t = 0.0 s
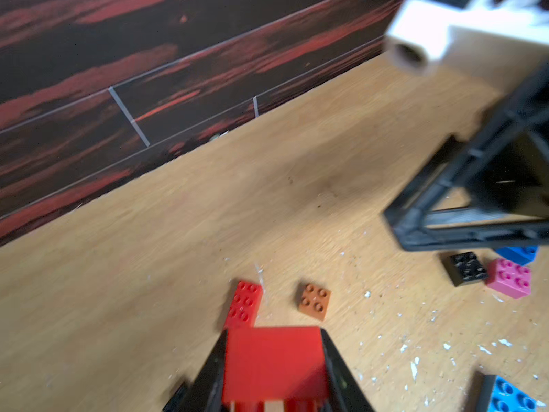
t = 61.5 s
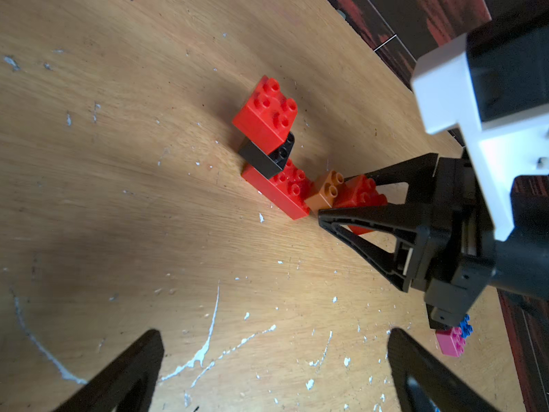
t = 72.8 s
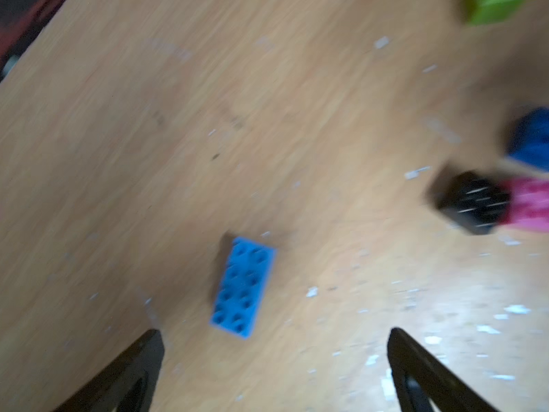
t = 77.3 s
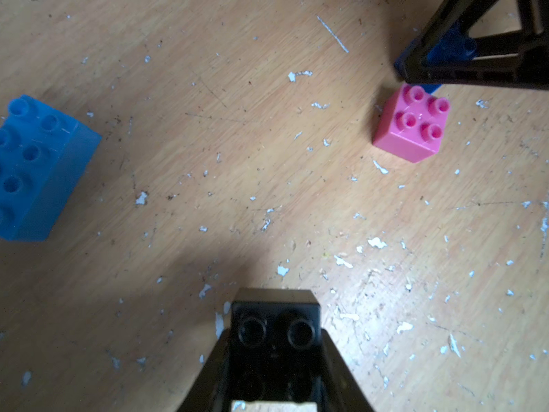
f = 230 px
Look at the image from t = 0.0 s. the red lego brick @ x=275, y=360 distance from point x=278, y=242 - 264 mm
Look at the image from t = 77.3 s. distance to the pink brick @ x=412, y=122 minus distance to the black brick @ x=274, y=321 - 54 mm
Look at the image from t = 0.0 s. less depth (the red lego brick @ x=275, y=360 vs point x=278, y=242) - the red lego brick @ x=275, y=360
